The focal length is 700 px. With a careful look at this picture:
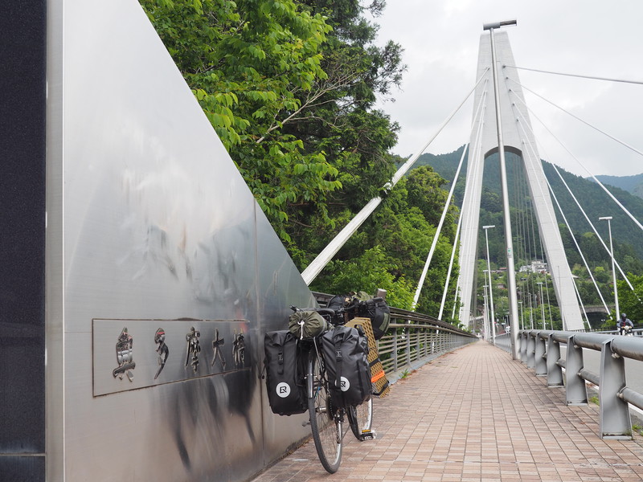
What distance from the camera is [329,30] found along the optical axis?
880cm

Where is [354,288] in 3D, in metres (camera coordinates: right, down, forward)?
(0.75, 1.07, 15.65)

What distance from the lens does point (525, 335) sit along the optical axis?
15.0 metres

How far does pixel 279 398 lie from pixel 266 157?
5.08m

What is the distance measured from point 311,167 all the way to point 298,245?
8317mm

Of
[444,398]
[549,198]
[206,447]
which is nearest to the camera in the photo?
[206,447]

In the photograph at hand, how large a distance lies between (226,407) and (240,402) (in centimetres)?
24

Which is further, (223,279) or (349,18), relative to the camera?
(349,18)

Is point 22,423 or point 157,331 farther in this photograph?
point 157,331

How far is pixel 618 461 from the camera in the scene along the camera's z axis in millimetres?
4297

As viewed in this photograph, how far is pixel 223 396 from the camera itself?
140 inches

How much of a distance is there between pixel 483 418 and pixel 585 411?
980 millimetres

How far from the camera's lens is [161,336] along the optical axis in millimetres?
2873

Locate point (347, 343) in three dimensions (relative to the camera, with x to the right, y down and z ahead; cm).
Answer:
(15, 59, 401)

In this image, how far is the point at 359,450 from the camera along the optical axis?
4965 mm

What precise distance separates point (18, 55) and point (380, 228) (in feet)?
53.1

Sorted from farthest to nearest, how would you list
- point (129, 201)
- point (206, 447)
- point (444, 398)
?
point (444, 398)
point (206, 447)
point (129, 201)

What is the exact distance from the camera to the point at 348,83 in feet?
42.7

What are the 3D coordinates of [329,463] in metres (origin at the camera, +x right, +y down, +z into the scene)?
(0.04, 1.31, 4.09)

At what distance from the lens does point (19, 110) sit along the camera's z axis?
7.37ft

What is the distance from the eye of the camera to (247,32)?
25.8 ft

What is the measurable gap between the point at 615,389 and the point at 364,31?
1306 centimetres

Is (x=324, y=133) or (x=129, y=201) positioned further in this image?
(x=324, y=133)
